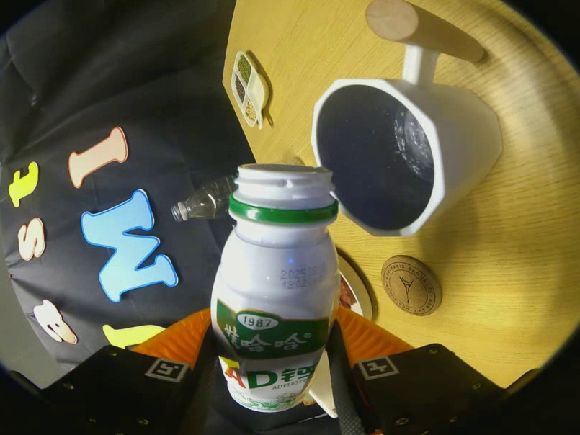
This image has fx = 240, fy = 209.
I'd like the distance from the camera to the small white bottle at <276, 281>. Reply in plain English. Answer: The photo places the small white bottle at <276, 281> at a depth of 8.4 centimeters.
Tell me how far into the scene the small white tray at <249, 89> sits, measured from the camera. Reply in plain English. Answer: From the lens, the small white tray at <249, 89> is about 39.0 centimeters away.
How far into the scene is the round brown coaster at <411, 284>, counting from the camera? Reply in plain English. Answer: From the viewpoint of this photo, the round brown coaster at <411, 284> is 24.2 centimeters away.
